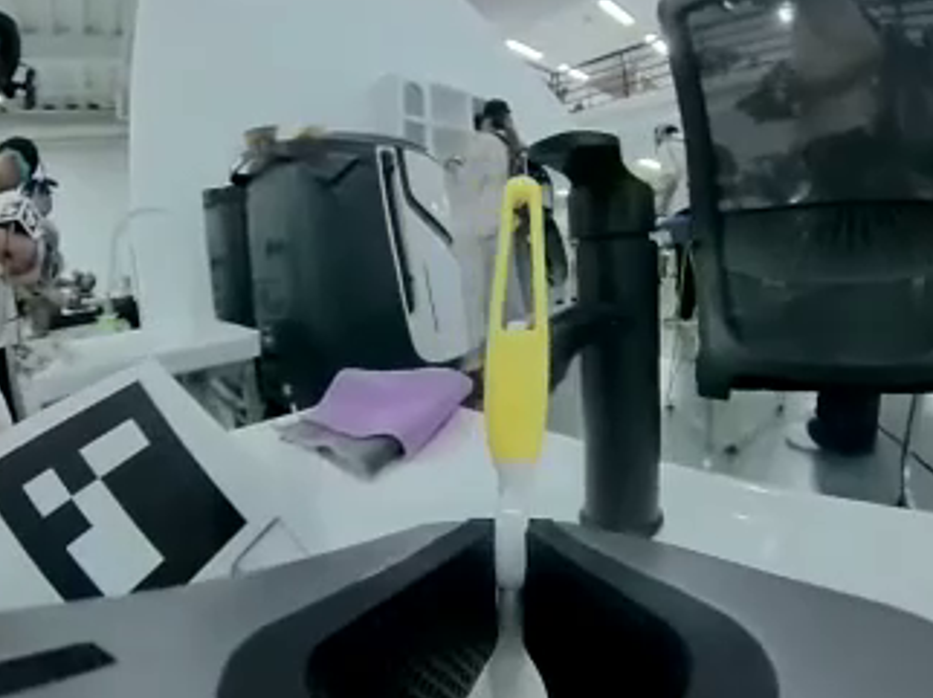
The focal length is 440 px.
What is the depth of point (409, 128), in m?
2.73
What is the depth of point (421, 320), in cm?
148.6
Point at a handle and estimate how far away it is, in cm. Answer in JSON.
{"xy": [514, 349], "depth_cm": 11.3}
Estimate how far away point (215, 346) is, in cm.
82.9
